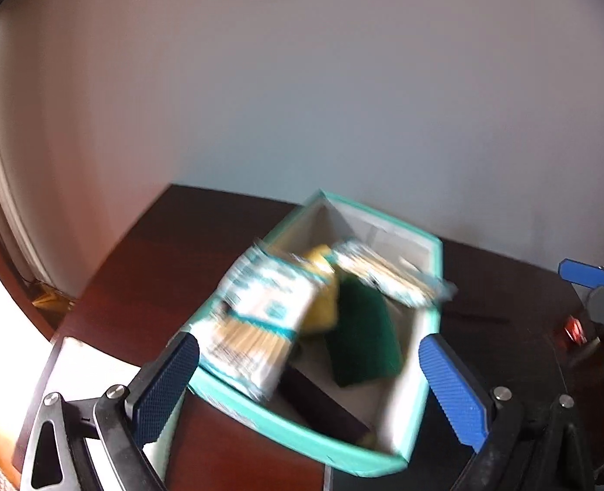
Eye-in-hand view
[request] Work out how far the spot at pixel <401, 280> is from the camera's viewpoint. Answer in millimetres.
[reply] 236 millimetres
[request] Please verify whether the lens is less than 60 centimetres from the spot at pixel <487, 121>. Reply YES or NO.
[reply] YES
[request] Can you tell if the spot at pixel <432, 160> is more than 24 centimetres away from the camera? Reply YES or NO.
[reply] YES
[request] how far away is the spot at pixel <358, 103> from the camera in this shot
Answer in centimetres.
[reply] 38.6 centimetres
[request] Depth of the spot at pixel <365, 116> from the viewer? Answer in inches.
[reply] 15.7 inches
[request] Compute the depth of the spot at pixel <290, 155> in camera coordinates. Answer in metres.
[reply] 0.456 metres
